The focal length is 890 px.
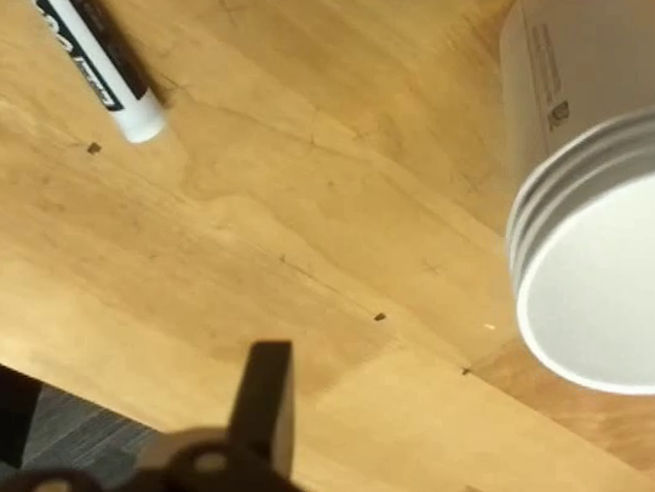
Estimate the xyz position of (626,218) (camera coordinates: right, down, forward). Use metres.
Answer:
(0.086, -0.008, 0.251)

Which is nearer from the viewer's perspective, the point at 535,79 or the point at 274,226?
the point at 535,79

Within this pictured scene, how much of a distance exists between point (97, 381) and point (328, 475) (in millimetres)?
153

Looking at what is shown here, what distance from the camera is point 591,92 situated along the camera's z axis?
0.795ft

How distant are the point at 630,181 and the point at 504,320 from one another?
9.33 inches

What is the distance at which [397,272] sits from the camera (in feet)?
1.372

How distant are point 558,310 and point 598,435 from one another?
29.4cm

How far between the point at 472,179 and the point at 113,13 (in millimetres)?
160

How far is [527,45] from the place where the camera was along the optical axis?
0.294 metres

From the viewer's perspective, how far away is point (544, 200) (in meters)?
0.231

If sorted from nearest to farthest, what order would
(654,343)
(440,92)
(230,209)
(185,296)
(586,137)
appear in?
(586,137), (654,343), (440,92), (230,209), (185,296)

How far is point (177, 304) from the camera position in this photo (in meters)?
0.430

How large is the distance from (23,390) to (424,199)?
1.016 meters

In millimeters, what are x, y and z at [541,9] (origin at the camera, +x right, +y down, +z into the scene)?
(73, -81, 300)

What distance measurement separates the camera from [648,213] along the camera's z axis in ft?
0.820

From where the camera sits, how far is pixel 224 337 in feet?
1.468

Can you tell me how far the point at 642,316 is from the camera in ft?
0.847

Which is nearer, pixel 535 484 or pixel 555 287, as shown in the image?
pixel 555 287

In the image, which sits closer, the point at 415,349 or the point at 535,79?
the point at 535,79

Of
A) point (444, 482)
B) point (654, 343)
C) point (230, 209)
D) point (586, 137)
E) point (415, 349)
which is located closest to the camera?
point (586, 137)

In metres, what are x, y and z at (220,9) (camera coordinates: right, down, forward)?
(-0.038, -0.086, 0.324)

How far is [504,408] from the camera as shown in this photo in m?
0.492

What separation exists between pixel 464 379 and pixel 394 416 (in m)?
0.048
